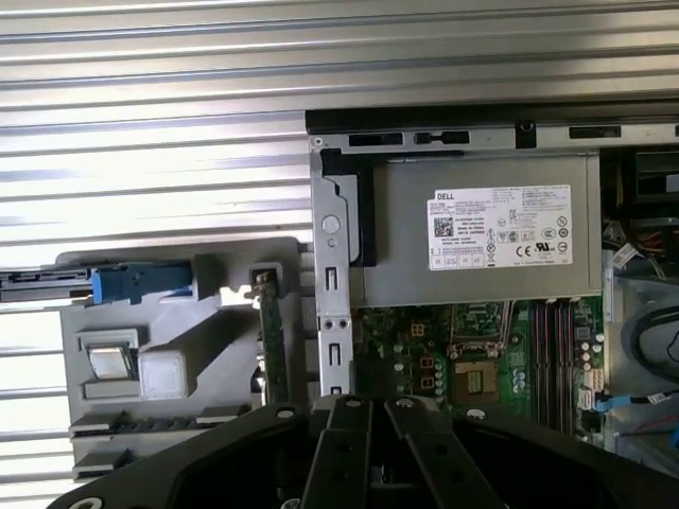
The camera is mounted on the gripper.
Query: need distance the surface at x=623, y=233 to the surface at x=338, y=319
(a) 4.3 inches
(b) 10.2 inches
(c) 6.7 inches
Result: b
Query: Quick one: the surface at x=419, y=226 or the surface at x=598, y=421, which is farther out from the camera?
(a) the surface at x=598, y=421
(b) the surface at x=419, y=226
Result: a
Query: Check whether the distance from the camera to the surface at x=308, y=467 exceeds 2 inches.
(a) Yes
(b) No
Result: a
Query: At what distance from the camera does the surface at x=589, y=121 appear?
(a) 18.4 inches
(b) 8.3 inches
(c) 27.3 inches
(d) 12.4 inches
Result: b
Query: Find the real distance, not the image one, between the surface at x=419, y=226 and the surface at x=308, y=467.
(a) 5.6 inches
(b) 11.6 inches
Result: a
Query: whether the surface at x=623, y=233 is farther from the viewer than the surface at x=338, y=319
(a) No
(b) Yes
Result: b
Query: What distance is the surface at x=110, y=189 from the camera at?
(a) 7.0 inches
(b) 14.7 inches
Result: b
